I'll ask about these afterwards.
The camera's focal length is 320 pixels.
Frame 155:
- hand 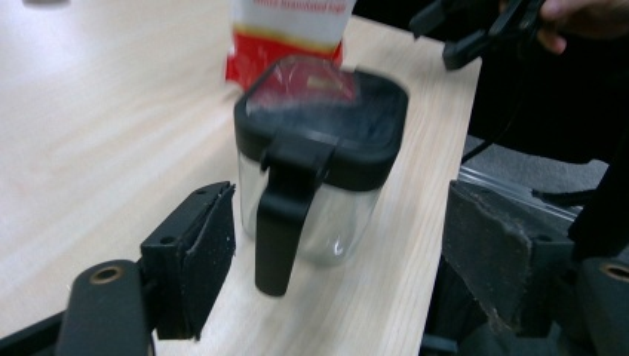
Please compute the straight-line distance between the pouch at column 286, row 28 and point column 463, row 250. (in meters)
0.217 m.
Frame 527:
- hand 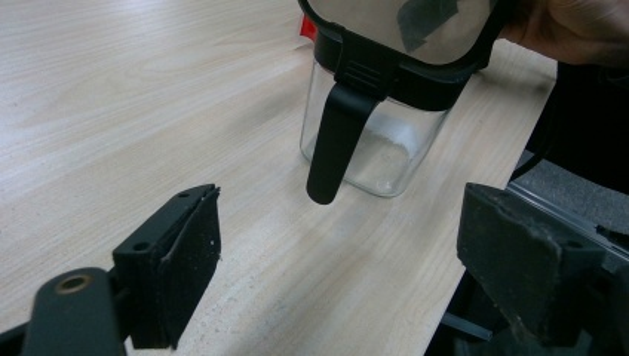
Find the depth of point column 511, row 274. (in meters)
0.077 m.
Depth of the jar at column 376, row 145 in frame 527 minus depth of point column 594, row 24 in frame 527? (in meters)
-0.050 m.
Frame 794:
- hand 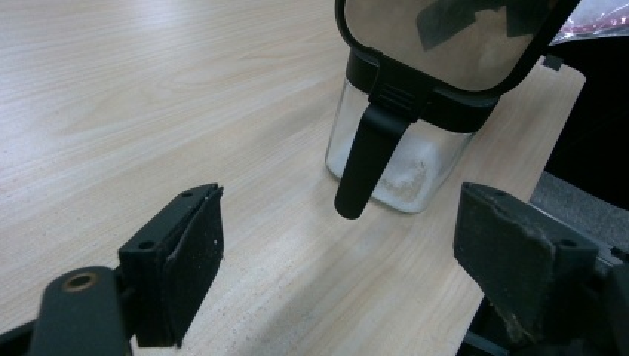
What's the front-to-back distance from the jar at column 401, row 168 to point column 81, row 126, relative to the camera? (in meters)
0.030 m.
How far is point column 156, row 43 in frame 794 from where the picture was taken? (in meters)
0.298 m.
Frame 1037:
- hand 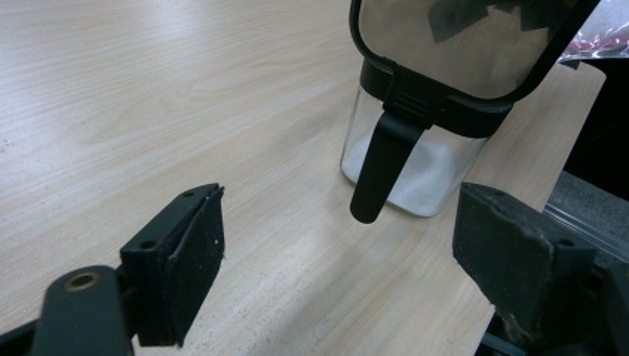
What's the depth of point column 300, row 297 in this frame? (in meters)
0.157 m.
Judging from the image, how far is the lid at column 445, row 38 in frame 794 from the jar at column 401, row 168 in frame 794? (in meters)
0.077 m.
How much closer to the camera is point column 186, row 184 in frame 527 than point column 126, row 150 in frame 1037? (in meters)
0.029 m.
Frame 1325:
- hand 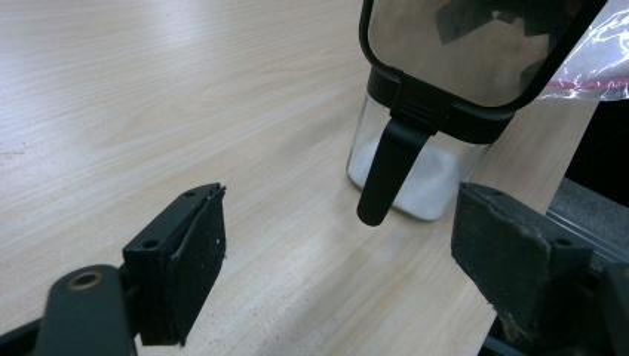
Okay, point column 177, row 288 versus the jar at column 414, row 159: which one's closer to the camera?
Point column 177, row 288.
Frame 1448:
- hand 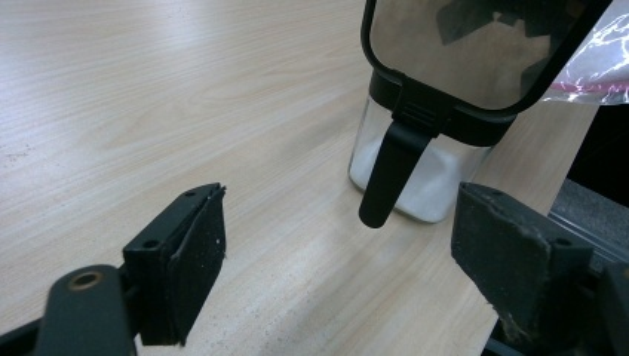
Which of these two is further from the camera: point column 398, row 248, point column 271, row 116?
Point column 271, row 116.
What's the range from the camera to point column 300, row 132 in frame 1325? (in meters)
0.257 m.
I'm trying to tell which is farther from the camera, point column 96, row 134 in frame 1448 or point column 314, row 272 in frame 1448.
Point column 96, row 134 in frame 1448.
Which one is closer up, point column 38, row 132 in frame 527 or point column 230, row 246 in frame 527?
Point column 230, row 246 in frame 527.
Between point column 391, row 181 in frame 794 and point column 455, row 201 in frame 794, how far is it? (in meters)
0.063 m.
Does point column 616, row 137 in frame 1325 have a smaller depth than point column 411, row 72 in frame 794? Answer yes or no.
No.
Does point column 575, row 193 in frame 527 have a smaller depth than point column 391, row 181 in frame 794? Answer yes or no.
No.
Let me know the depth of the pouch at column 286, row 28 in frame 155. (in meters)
0.247 m.
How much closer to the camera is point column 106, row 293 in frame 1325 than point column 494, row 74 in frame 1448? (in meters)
0.061 m.
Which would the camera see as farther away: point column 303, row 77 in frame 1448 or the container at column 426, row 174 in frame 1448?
Point column 303, row 77 in frame 1448.
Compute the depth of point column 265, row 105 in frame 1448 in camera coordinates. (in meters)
0.279 m.
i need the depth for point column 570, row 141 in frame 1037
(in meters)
0.290 m.
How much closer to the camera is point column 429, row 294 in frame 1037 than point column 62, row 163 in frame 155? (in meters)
0.051 m.
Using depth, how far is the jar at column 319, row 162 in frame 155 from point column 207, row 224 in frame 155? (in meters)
0.053 m.
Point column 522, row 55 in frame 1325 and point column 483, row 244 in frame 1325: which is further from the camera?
Point column 522, row 55 in frame 1325.
